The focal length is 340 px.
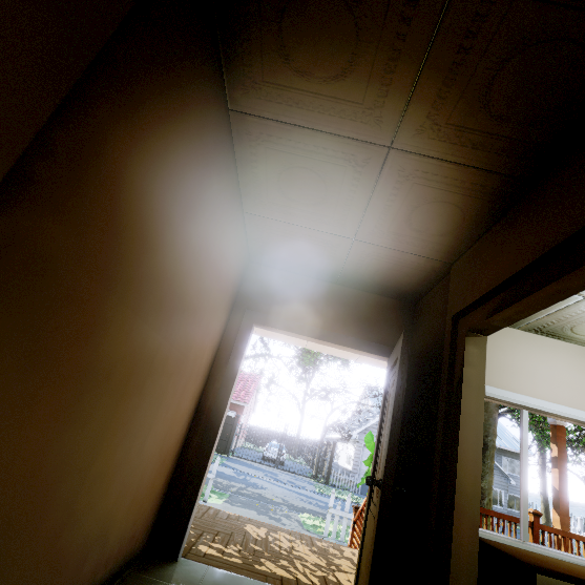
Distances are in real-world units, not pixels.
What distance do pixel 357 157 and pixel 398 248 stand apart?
101cm

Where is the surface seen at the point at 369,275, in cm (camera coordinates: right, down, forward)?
(78, -17, 341)

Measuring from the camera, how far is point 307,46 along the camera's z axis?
163cm

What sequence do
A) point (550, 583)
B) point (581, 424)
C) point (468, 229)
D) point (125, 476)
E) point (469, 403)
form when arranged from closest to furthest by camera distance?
point (125, 476) < point (469, 403) < point (468, 229) < point (550, 583) < point (581, 424)

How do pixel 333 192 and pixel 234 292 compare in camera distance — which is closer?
pixel 333 192

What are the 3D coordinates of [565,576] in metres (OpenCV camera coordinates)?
(1.67, 1.73, 1.99)

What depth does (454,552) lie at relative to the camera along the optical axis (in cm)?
184

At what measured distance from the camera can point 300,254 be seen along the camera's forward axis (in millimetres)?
3386

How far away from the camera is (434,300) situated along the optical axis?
3162 mm

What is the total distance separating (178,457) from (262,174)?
2.46 metres

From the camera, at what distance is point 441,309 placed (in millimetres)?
2931

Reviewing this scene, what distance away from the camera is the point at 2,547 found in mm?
1092

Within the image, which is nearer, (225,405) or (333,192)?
(333,192)

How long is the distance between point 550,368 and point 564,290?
7.88ft

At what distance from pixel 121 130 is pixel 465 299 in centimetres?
232

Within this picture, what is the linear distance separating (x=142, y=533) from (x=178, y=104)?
9.32 ft

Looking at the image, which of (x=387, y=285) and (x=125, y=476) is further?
(x=387, y=285)

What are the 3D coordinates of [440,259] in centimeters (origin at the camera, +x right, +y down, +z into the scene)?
(126, -27, 286)

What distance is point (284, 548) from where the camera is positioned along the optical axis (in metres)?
3.71

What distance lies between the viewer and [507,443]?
3212cm

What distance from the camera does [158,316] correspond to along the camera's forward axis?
1818 mm

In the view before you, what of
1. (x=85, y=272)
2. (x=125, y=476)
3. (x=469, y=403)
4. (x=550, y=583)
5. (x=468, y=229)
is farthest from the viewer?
(x=550, y=583)

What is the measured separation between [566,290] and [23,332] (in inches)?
88.1
